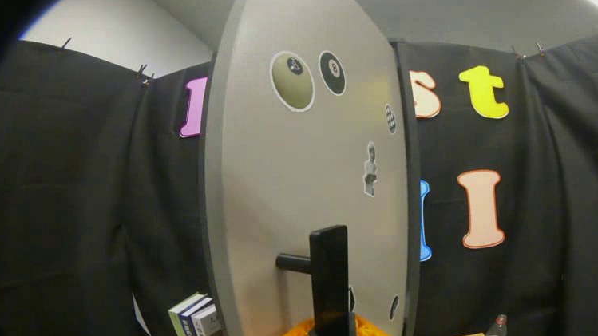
**Would you say the spot at pixel 168,51 is behind the spot at pixel 546,151, depth-wise, from the camera's view?**
Yes.

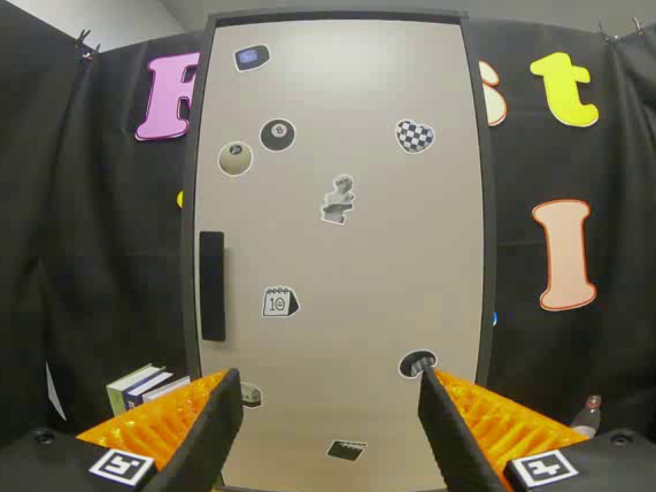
**Would you say the small bottle at 587,415 is behind the dark vertical handle at 213,285, depth-wise, from the camera's view?**
Yes.

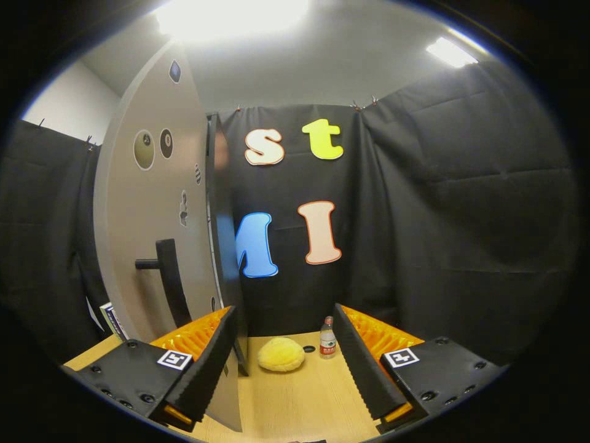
**Would you say the spot at pixel 198,333 is behind the spot at pixel 310,355, depth-wise, from the camera's view?**
No.

